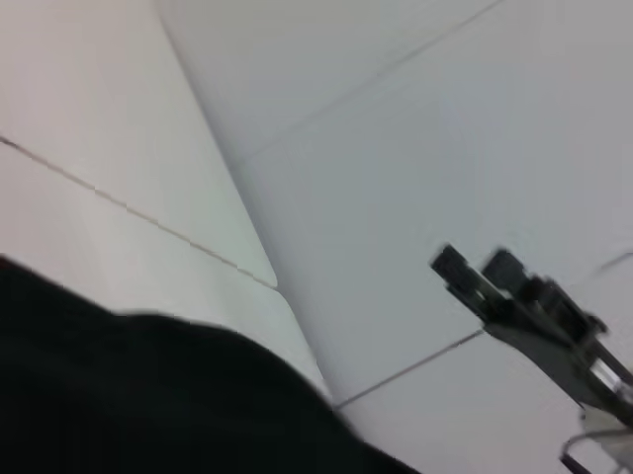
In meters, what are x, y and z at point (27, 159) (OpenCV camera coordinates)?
(-0.164, -0.047, 0.354)

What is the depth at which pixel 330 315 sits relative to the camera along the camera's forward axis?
0.707 metres

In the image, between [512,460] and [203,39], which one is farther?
[203,39]

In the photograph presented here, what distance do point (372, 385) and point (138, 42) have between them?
46.9cm

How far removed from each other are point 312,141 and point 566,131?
0.295m

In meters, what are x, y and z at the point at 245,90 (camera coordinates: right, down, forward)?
(-0.086, -0.202, 0.815)

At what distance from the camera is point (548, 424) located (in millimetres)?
607

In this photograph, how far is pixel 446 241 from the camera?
68.0 centimetres

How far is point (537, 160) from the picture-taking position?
0.669 m

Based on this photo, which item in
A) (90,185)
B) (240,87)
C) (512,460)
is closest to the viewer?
(90,185)

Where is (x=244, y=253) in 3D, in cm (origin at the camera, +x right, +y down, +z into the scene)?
(-7.0, 1.4, 64.7)

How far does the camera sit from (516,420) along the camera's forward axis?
61.7 centimetres

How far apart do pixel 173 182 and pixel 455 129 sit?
0.340m

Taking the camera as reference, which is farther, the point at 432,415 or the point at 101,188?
the point at 432,415

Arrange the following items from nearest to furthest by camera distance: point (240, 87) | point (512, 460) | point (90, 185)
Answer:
point (90, 185)
point (512, 460)
point (240, 87)

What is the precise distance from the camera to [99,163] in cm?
43.8

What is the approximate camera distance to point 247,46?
829mm

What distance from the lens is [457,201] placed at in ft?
2.255

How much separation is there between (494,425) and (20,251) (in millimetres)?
497

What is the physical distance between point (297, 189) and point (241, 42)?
234 mm

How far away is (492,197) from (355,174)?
16.3 centimetres

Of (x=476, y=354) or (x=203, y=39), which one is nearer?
(x=476, y=354)

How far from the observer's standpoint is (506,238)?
0.661 metres
